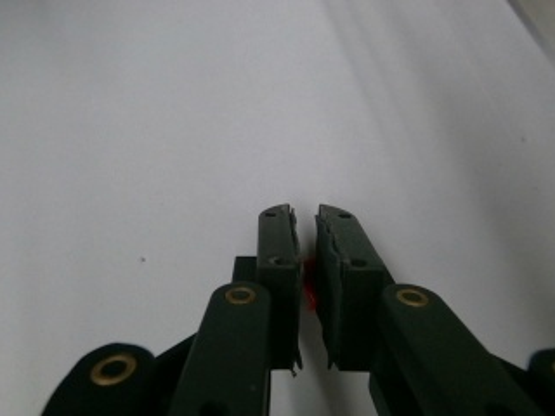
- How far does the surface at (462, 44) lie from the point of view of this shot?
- about 13.5cm
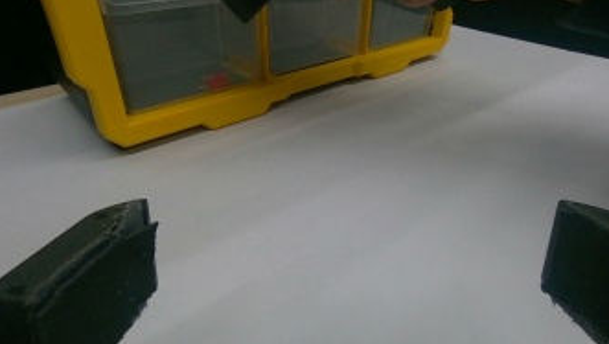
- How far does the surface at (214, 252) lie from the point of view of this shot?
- about 20.9cm
